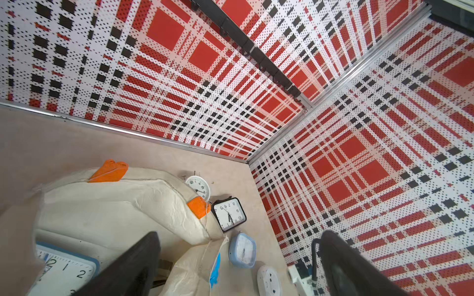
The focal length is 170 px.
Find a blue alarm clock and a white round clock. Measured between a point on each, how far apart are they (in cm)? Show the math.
Blue alarm clock: at (242, 248), depth: about 57.2 cm
White round clock: at (195, 181), depth: about 58.7 cm
Offset across the image: about 27.0 cm
Depth offset = 58.7 - 57.2 = 1.5 cm
Distance = sqrt(offset across the image^2 + depth offset^2) = sqrt(27.0^2 + 1.5^2) = 27.0 cm
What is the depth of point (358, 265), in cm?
6.8
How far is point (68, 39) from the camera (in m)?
0.374
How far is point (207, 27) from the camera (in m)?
0.440
